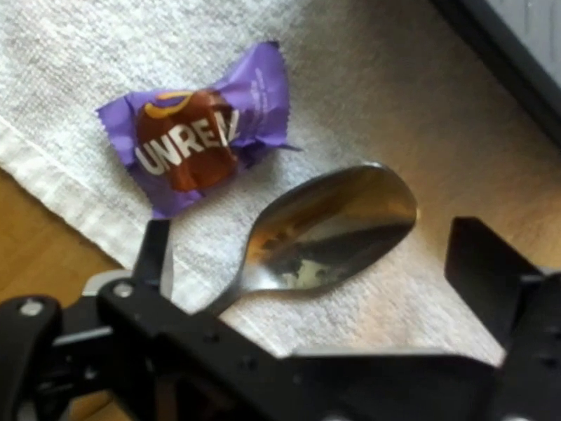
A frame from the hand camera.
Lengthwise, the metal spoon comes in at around 3 in.
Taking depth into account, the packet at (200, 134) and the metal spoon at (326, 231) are 2 in apart.
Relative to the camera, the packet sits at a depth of 6 in.
